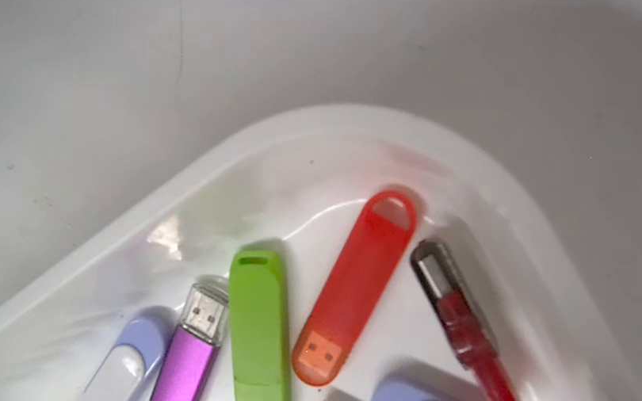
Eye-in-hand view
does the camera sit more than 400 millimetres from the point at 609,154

nope

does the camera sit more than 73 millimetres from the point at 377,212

yep

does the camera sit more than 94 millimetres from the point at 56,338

yep

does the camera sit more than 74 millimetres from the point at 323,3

yep

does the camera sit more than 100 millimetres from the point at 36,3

yep

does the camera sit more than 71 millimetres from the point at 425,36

yep

